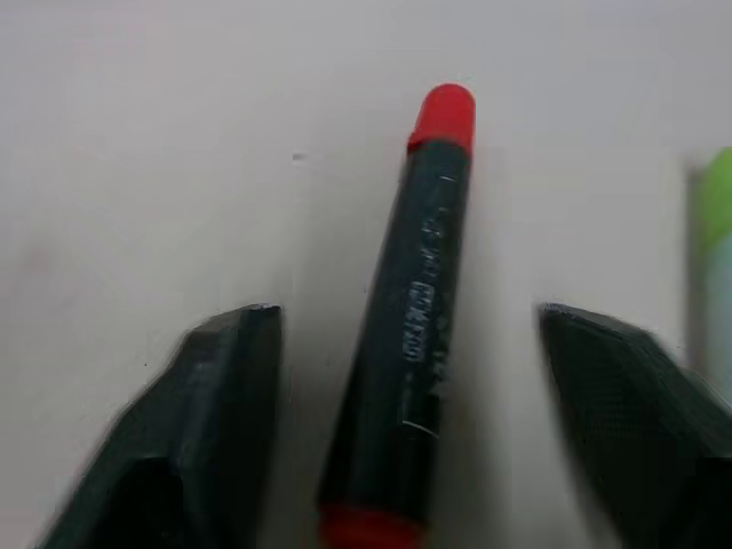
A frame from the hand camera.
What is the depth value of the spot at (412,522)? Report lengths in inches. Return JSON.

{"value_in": 2.7}

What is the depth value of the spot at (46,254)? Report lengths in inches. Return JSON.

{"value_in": 4.7}

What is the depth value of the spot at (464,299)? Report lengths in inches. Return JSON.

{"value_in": 4.3}

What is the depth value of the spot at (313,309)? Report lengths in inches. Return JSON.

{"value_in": 4.2}

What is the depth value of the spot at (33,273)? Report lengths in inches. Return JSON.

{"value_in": 4.5}

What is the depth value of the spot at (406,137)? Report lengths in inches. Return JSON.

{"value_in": 5.4}

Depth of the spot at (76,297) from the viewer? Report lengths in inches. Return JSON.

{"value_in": 4.3}

